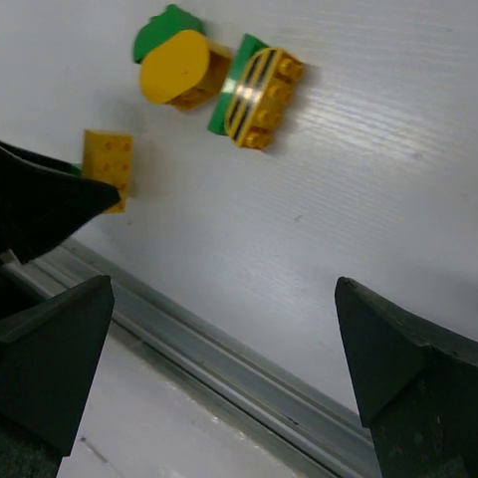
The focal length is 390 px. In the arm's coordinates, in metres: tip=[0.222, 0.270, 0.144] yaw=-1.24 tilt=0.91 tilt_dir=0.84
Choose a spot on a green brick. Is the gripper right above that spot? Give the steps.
Green brick: at (252, 45)
Spot straight below the gripper: (334, 247)
Gap right in the image: about -0.042 m
Gap up in the image: about 0.125 m
Image right, in the arm's axes = (cos(yaw), sin(yaw)) = (cos(-1.24), sin(-1.24)) = (0.325, -0.946)
Image up, in the arm's axes = (-sin(yaw), cos(yaw)) = (0.946, 0.325)
Move = gap right * image right + gap up * image up = -0.042 * (0.325, -0.946) + 0.125 * (0.946, 0.325) = (0.105, 0.080) m
Target = tip + move = (0.222, 0.270) + (0.105, 0.080) = (0.327, 0.350) m
Distance to move = sqrt(0.105^2 + 0.080^2) = 0.132 m
Lined up (within 0.02 m)? 0.132 >= 0.02, so no
